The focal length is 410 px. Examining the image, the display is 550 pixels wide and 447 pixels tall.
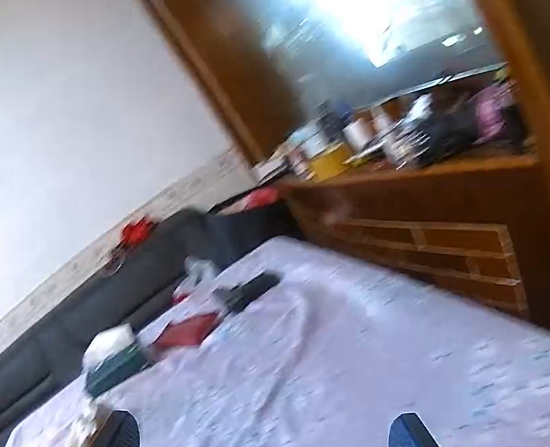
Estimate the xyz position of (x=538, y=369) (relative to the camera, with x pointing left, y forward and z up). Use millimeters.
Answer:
(-217, 268, -107)

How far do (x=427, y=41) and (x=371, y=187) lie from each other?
0.313m

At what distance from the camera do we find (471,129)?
1.818 feet

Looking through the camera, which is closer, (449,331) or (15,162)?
(449,331)

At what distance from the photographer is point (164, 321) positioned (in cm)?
92.0

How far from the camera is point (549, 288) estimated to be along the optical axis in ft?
1.711

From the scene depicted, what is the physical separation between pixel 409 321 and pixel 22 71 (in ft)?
6.900

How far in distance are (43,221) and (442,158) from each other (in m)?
1.829

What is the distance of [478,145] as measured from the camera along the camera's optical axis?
555 millimetres

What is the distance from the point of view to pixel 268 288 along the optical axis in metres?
0.751

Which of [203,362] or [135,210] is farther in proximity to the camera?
[135,210]

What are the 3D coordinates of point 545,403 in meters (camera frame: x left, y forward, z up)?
(-0.206, 0.236, -0.122)

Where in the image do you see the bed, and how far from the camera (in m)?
(338, 414), 0.359 m

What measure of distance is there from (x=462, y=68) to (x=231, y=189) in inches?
59.31

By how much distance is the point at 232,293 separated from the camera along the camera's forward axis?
30.76 inches

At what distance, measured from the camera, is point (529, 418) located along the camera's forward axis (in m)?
0.234

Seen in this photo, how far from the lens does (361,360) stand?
1.379 ft
